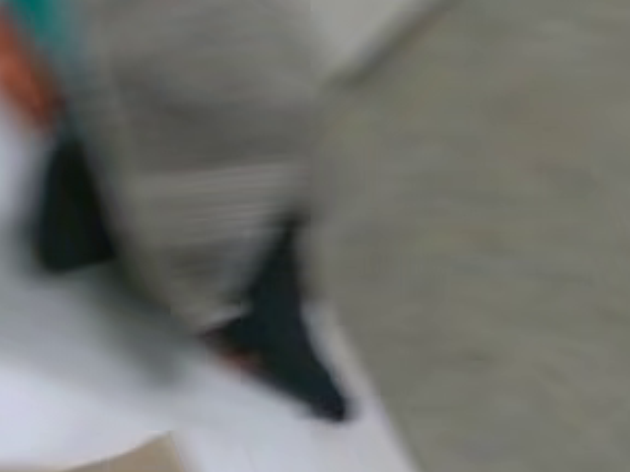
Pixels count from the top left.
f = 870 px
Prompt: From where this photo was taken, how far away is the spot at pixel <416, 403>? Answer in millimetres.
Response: 759 mm

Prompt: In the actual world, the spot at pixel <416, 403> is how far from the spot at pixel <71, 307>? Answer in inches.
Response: 15.7 in

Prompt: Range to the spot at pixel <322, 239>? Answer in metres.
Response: 0.893 m

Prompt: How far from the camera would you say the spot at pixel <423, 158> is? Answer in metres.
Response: 0.860 m

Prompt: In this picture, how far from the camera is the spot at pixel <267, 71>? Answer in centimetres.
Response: 51.3 cm

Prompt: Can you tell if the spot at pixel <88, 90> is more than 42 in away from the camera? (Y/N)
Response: N

